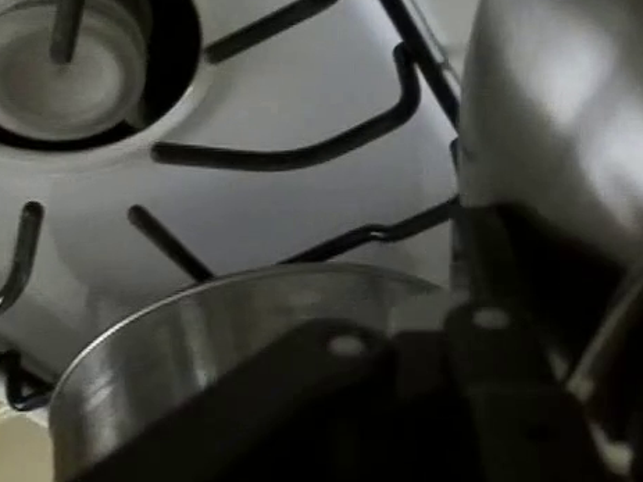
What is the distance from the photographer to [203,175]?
39.5cm

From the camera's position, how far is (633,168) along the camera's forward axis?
12.3 centimetres

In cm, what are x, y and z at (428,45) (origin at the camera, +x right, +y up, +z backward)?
(3.8, 7.0, -35.7)

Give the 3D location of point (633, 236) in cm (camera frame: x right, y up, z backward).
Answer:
(3.8, 0.1, -12.4)

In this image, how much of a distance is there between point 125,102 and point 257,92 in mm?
50

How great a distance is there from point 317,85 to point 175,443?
281mm

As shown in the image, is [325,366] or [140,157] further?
[140,157]

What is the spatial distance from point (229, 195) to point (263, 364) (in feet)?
0.948

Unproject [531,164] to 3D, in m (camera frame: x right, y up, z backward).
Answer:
(0.029, 0.011, -0.140)

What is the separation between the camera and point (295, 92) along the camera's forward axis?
1.234ft

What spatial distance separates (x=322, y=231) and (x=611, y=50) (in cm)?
30.6

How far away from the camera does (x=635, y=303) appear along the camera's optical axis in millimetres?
127

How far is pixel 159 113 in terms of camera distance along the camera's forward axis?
37.8 centimetres

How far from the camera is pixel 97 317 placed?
1.475 ft

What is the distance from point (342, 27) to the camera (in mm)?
352

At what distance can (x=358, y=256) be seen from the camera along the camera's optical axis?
44.8cm

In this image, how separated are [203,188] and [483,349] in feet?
0.948

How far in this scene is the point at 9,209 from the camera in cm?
39.3

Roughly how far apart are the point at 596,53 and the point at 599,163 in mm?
14
